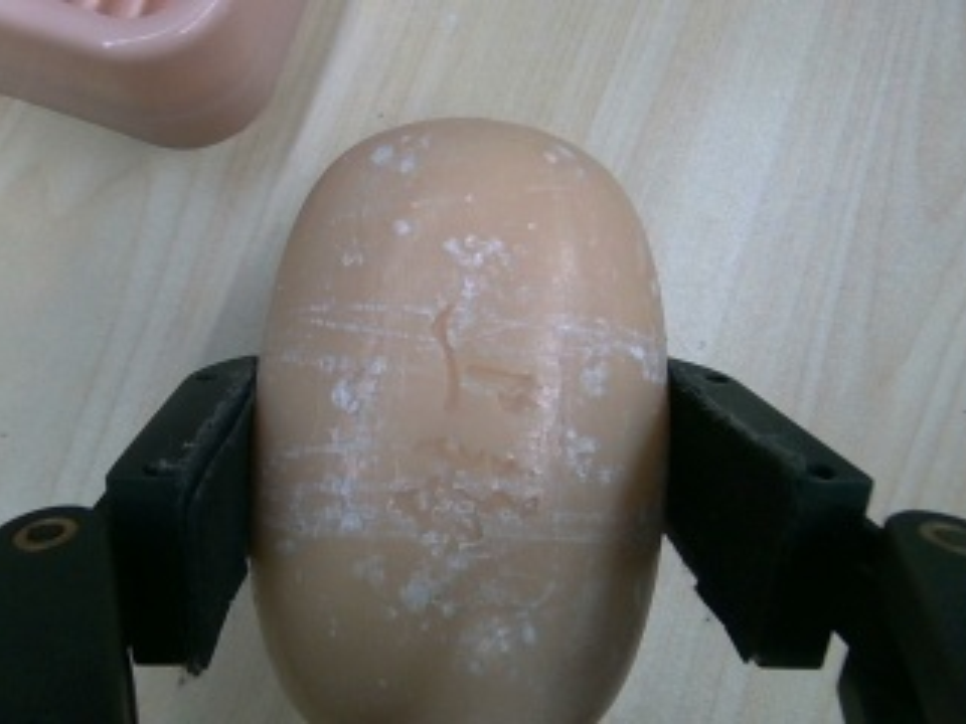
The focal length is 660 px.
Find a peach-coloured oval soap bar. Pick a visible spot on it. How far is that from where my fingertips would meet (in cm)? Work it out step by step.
Where the fingertips would meet: pixel (451, 405), depth ≈ 11.4 cm
Peach-coloured oval soap bar: pixel (463, 369), depth ≈ 7.6 cm
Ahead = object depth - fingertip depth = 7.6 - 11.4 = -3.8 cm
Right of the fingertips ≈ -0.2 cm
Down from the fingertips ≈ -0.7 cm
Straight-line distance = √(ahead² + right² + down²) = √((-3.8)² + (-0.2)² + (-0.7)²) = 3.9 cm
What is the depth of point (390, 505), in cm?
7.4
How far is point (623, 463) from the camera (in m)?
0.079
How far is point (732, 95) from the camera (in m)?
0.149
